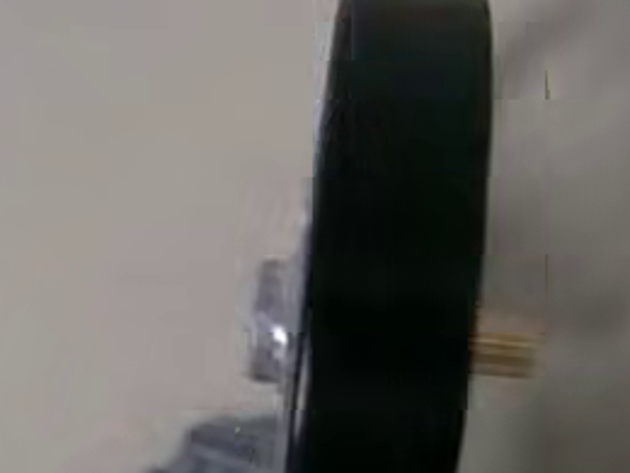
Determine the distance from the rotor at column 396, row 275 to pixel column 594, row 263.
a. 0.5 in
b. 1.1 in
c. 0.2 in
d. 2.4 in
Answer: d.
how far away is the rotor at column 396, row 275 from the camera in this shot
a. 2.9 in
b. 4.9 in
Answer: a.
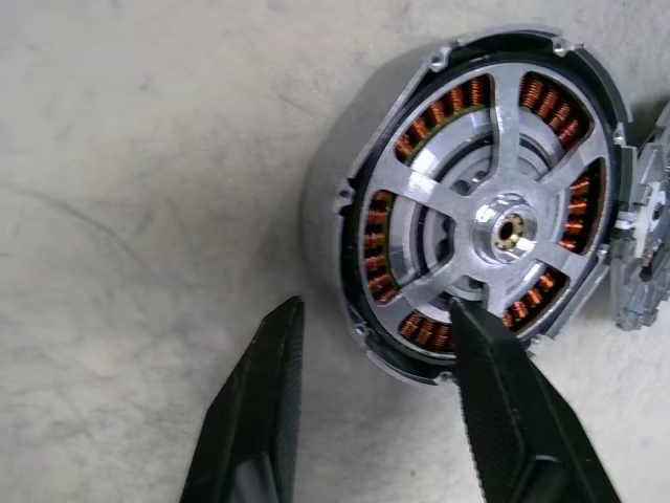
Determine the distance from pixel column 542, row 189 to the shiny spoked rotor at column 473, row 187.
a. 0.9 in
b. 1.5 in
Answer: a.
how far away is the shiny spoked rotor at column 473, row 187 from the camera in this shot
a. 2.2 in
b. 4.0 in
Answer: b.
